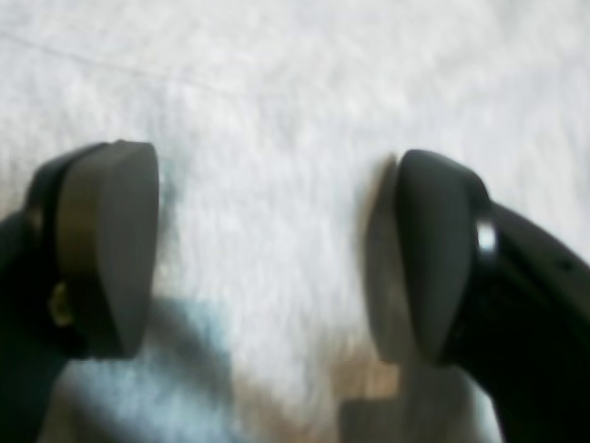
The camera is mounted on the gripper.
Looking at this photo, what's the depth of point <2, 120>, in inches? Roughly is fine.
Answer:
around 5 inches
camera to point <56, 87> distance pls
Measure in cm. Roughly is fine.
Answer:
around 13 centimetres
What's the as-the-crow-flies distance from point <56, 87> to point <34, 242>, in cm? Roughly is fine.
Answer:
around 7 centimetres
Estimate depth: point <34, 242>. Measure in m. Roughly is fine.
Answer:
around 0.08 metres
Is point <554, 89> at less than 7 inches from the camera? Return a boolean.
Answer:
true
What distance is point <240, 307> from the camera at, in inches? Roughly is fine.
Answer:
around 5 inches
